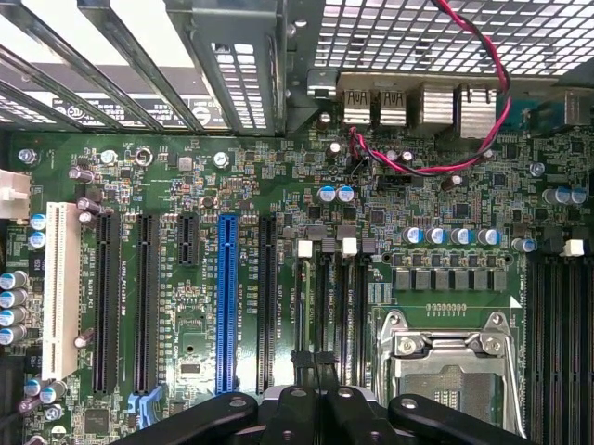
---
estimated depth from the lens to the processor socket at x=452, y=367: 19.3 cm
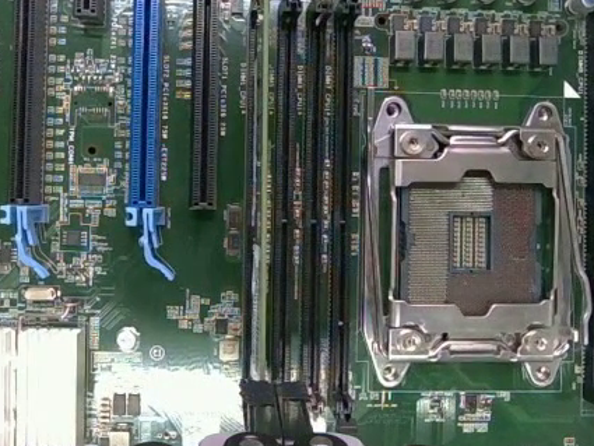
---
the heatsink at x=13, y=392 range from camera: 17.9 cm
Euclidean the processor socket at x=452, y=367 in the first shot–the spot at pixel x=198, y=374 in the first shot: 13.4 cm
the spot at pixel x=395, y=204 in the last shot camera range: 19.9 cm
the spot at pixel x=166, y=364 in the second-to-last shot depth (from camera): 19.0 cm
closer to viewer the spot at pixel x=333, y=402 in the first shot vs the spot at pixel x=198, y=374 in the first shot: The spot at pixel x=333, y=402 in the first shot
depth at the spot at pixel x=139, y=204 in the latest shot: 18.2 cm
